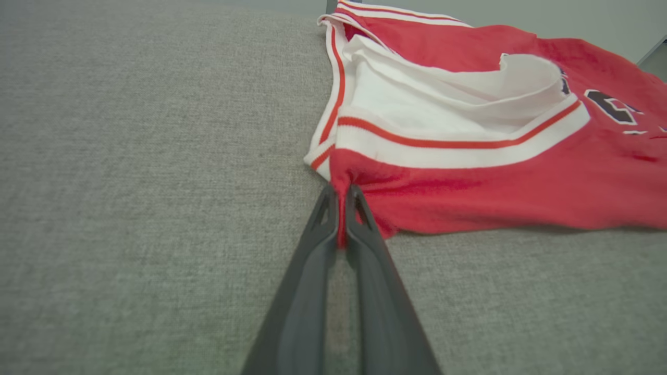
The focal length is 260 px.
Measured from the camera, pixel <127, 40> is 165 millimeters away.
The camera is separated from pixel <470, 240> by 107 millimeters.
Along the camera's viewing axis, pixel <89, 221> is 90 millimeters out.
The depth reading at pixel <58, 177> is 98 millimeters.
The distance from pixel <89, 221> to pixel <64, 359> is 45 millimeters.
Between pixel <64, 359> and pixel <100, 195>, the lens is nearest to pixel <64, 359>.
